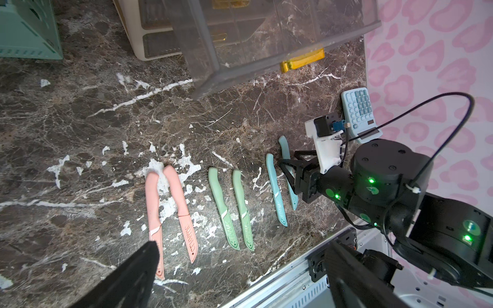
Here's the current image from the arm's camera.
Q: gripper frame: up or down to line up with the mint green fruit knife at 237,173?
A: down
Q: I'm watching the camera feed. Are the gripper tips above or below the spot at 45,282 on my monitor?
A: above
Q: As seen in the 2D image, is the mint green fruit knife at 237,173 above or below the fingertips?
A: above
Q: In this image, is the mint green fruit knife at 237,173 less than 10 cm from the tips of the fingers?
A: no
